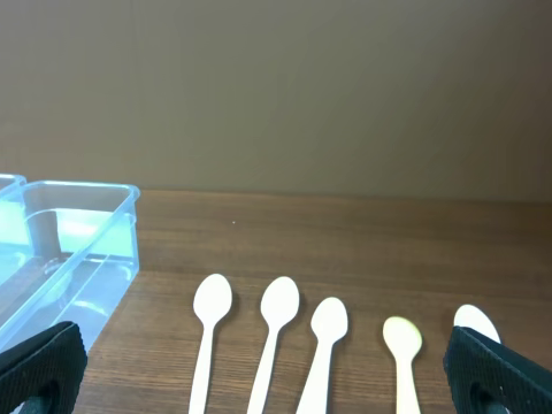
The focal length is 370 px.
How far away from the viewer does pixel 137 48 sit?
21.12 inches

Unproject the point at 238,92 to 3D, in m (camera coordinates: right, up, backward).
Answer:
(-0.057, 0.174, -0.565)

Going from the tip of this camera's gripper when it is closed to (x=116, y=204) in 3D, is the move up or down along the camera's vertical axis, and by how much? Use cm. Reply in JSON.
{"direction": "up", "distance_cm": 3.8}

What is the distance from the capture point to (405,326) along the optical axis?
0.35 m

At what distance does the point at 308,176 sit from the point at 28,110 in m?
0.47

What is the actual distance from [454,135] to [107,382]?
1.880 feet

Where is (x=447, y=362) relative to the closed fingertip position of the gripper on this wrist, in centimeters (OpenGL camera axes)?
(4.7, -0.5, -0.2)

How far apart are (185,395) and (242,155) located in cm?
39.8

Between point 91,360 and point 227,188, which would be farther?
point 227,188

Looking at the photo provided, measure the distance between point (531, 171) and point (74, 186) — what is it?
0.68m

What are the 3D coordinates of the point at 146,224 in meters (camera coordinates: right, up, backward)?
(-0.184, -0.025, -0.525)

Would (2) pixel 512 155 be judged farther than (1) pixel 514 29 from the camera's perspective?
Yes

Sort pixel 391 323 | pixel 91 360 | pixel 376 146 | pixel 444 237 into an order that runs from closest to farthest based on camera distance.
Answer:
pixel 91 360
pixel 391 323
pixel 444 237
pixel 376 146

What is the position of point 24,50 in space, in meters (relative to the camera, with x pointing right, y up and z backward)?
(-0.374, 0.233, -0.537)

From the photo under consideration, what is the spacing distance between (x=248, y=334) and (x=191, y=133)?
360 mm

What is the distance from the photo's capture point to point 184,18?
51.8cm

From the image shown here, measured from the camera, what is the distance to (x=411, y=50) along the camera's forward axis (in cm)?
53.6

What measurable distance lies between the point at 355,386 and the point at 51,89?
0.59 meters

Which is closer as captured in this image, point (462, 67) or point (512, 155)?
point (462, 67)

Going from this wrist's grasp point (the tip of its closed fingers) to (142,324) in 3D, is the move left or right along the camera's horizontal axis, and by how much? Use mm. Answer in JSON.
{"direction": "left", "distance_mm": 125}

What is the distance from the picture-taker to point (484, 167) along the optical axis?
0.62 m

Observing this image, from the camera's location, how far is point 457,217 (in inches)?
22.84

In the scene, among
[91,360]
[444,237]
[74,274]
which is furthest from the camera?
[444,237]

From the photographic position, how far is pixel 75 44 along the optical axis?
0.53m

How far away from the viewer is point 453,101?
0.57m

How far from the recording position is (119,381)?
0.29m

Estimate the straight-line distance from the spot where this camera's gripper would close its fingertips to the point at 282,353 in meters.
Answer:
0.25
